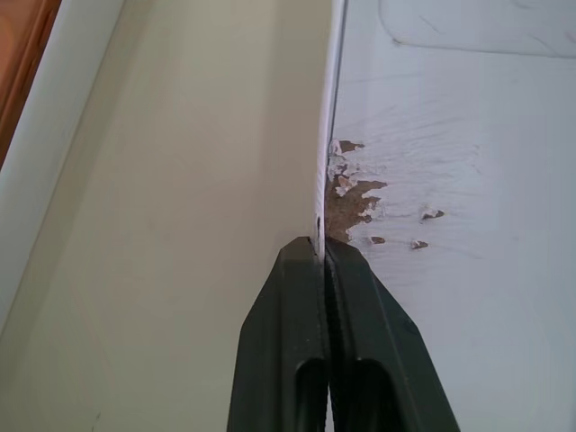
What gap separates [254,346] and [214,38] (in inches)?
4.02

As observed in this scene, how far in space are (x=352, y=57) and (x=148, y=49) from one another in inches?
2.70

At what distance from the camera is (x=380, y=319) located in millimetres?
65

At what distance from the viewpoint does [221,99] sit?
116 mm

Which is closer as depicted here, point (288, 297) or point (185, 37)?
point (288, 297)

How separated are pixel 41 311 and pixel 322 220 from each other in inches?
3.80

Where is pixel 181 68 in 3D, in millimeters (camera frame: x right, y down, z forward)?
(-34, -50, 119)

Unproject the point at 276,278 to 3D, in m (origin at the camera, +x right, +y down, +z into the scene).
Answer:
(-0.001, 0.013, 0.076)

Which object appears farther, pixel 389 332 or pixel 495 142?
pixel 495 142

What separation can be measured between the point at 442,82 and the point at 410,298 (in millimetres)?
68

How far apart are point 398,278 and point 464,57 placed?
7.3 cm

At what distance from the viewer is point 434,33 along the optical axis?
0.112 meters

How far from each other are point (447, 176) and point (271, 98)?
6.0 centimetres

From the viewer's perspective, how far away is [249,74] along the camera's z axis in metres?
0.116

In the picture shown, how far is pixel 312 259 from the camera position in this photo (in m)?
0.079

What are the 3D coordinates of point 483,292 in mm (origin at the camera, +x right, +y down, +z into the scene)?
(58, 22, 101)

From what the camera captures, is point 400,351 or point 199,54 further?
point 199,54

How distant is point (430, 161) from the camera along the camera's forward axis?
106 mm

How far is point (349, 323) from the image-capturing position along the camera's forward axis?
0.207ft

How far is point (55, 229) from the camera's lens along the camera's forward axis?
0.117 meters

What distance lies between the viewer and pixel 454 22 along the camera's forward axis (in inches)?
4.41
